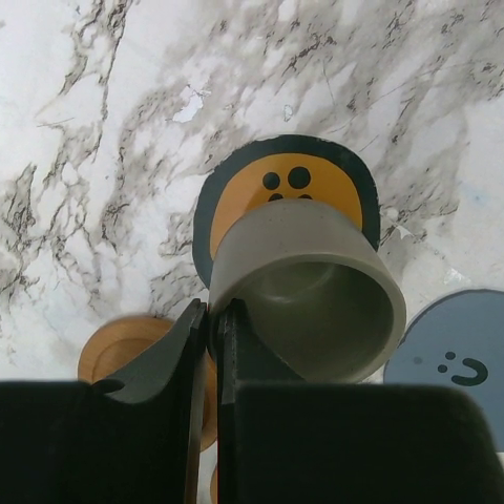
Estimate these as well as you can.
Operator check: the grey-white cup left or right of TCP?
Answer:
right
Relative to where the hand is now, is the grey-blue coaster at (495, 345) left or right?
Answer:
right
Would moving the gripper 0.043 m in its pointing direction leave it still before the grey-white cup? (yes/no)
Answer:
No
